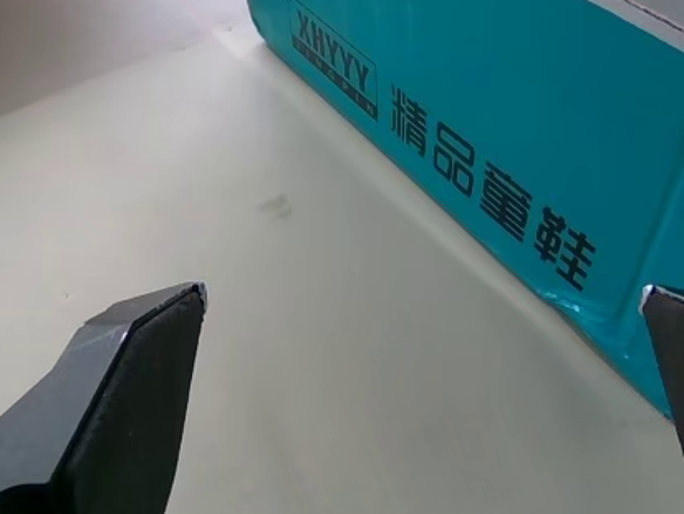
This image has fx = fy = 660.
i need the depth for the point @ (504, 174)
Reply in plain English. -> Approximately 172 mm.
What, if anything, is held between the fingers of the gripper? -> Nothing is being held
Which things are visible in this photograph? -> Teal box with dark lettering, pale surface, two dark gripper fingers
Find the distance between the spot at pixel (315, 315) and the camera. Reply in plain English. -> I'd estimate 183 mm.
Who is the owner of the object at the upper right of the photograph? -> The owner of that object cannot be determined from the photograph.
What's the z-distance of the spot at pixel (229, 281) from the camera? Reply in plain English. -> Its depth is about 195 mm.
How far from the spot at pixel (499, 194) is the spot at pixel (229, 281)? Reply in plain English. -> That's roughly 82 mm.
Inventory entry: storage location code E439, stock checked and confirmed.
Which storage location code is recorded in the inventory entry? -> The recorded storage location code is E439.
